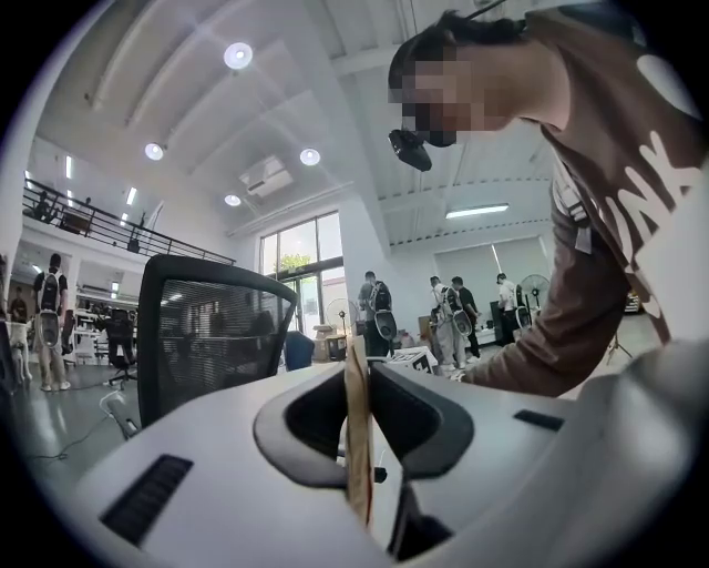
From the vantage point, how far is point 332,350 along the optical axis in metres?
3.823

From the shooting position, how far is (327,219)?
5490 millimetres

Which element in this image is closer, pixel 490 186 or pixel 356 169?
pixel 356 169

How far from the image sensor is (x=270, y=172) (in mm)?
4190

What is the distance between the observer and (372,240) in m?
4.625

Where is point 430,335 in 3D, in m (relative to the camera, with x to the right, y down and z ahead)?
(1.724, 1.244, 3.661)

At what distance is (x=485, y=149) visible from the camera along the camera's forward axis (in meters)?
1.487

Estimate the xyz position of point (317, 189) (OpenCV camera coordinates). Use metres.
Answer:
(-1.277, -3.022, 4.919)

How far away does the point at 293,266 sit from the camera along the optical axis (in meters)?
5.479

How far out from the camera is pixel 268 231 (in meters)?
5.974

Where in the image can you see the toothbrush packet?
[356,433]

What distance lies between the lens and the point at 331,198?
513.7 centimetres

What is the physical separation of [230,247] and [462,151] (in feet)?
25.289

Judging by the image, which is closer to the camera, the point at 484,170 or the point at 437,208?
the point at 484,170

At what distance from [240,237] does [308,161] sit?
15.000ft

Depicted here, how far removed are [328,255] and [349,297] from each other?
1.591m

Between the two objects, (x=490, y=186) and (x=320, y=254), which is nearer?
(x=490, y=186)

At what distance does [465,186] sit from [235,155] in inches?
238.31
